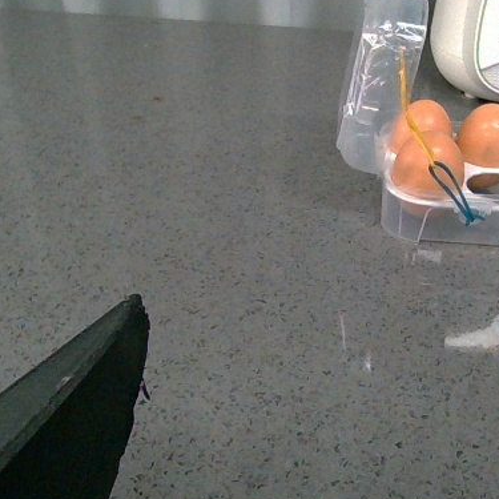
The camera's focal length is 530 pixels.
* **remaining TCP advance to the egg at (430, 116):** 244 millimetres.
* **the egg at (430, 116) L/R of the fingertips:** Right.
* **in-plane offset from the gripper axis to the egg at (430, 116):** Right: 65 millimetres and down: 52 millimetres.
